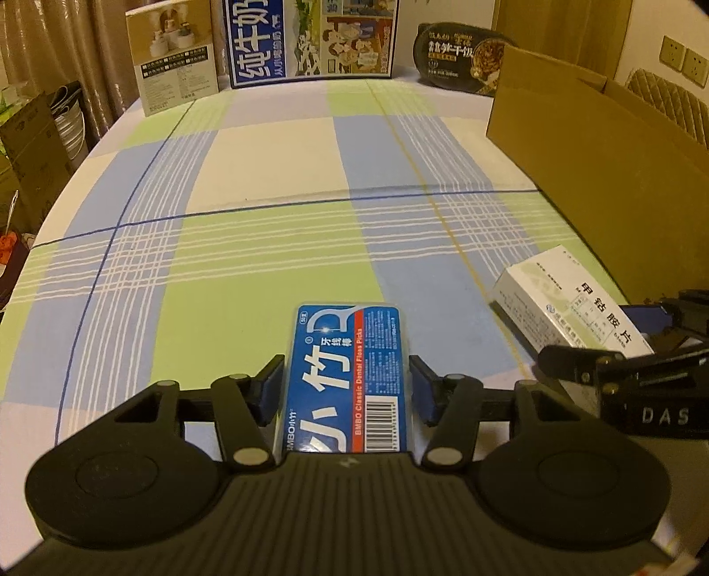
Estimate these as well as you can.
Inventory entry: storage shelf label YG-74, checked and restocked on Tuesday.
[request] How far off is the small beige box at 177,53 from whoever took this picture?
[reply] around 36.0 cm
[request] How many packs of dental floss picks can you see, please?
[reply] Just one.
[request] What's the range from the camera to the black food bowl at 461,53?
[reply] around 43.9 cm
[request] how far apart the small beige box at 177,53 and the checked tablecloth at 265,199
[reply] around 34.6 cm
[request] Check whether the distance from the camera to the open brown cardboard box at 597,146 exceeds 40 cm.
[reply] no
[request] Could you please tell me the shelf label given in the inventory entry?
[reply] YG-74
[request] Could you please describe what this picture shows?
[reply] A black gripper is positioned around a blue package on a table with a checked cloth, with several other packages and boxes around it.
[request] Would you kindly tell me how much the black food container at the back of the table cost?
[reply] I'm sorry, but I can't tell its price from the photo.
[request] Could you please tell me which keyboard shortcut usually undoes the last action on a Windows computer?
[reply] Ctrl+Z
